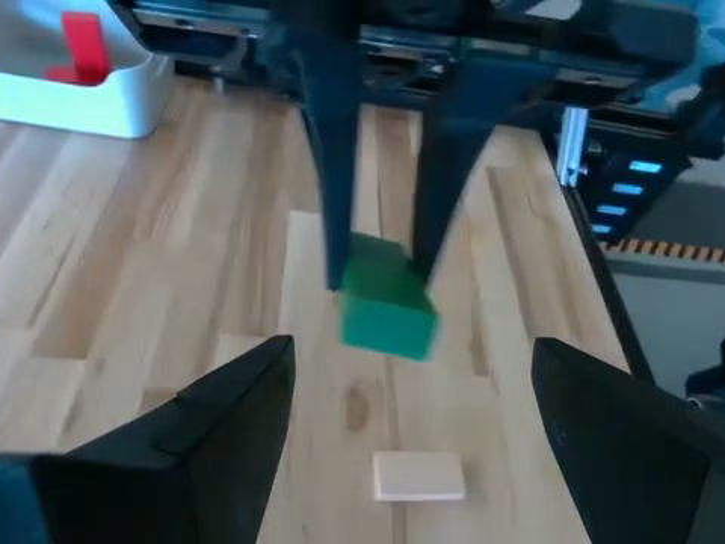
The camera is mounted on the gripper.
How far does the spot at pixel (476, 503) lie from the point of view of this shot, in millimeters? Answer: 339 mm
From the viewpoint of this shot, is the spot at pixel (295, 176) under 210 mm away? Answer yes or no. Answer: no
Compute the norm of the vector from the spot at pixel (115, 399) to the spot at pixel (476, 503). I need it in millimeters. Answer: 263 mm
